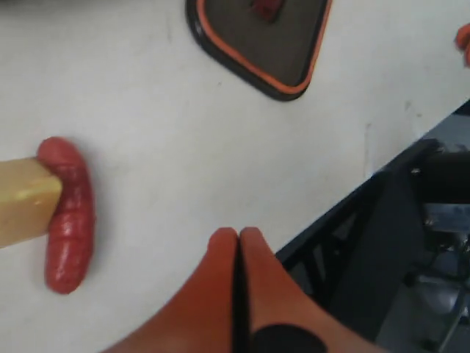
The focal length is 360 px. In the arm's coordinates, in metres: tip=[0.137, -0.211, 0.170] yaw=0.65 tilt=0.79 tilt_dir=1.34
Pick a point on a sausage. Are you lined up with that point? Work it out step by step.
Sausage: at (70, 240)
Where the gripper would land if lowered vertically: (97, 229)
Error right in the picture ≈ -0.017 m
Error up in the picture ≈ -0.006 m
Picture right, in the arm's axes = (cos(yaw), sin(yaw)) = (cos(0.65), sin(0.65)) = (0.796, 0.605)
Picture up, in the arm's axes = (-sin(yaw), cos(yaw)) = (-0.605, 0.796)
Move = error right * picture right + error up * picture up = -0.017 * (0.796, 0.605) + (-0.006) * (-0.605, 0.796) = (-0.010, -0.015) m
Goal = tip + move = (0.137, -0.211) + (-0.010, -0.015) = (0.127, -0.226) m
Length of the move = sqrt((-0.010)^2 + (-0.015)^2) = 0.018 m
Lined up (within 0.02 m)? 0.018 < 0.02, so yes
